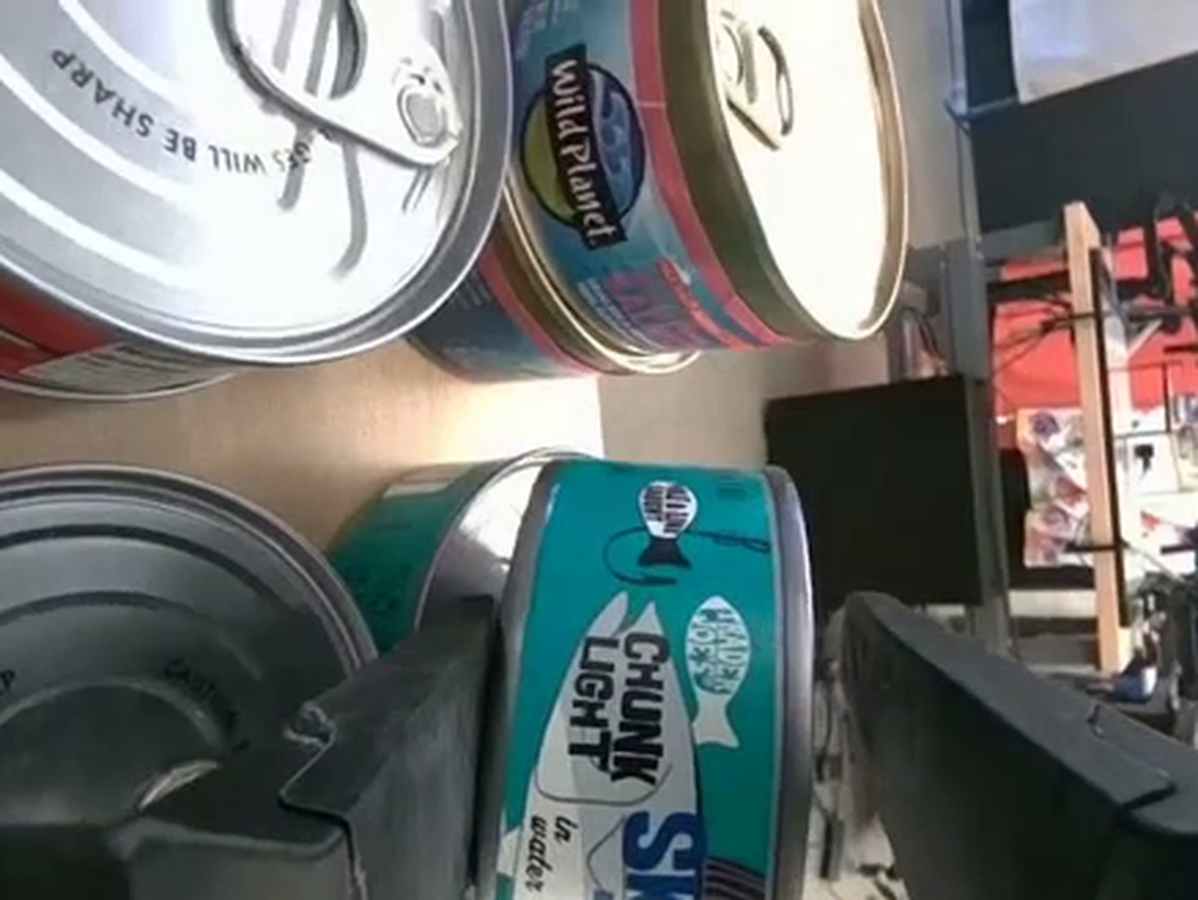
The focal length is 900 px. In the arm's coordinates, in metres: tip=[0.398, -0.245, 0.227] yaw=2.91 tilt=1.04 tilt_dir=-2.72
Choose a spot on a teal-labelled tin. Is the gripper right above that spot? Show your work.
Teal-labelled tin: at (640, 797)
Spot straight below the gripper: (407, 643)
Offset right in the picture ≈ -0.017 m (measured parallel to the ground, though from here the point appears right of the landing spot)
Offset up in the picture ≈ -0.016 m
Picture right, in the arm's axes = (cos(yaw), sin(yaw)) = (cos(2.91), sin(2.91)) = (-0.973, 0.230)
Picture up, in the arm's axes = (-sin(yaw), cos(yaw)) = (-0.230, -0.973)
Move = offset right × picture right + offset up × picture up = -0.017 × (-0.973, 0.230) + (-0.016) × (-0.230, -0.973) = (0.020, 0.012) m
Target = tip + move = (0.398, -0.245) + (0.020, 0.012) = (0.418, -0.233) m
Distance to move = √(0.020² + 0.012²) = 0.023 m
Lined up (within 0.02 m)? 0.023 ≥ 0.02, so no
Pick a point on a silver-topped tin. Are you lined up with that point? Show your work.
Silver-topped tin: at (9, 684)
Spot straight below the gripper: (407, 643)
Offset right in the picture ≈ -0.055 m
Offset up in the picture ≈ -0.005 m
Picture right, in the arm's axes = (cos(yaw), sin(yaw)) = (cos(2.91), sin(2.91)) = (-0.973, 0.230)
Picture up, in the arm's axes = (-sin(yaw), cos(yaw)) = (-0.230, -0.973)
Move = offset right × picture right + offset up × picture up = -0.055 × (-0.973, 0.230) + (-0.005) × (-0.230, -0.973) = (0.055, -0.008) m
Target = tip + move = (0.398, -0.245) + (0.055, -0.008) = (0.453, -0.253) m
Distance to move = √(0.055² + (-0.008)²) = 0.056 m
Lined up (within 0.02 m)? 0.056 ≥ 0.02, so no
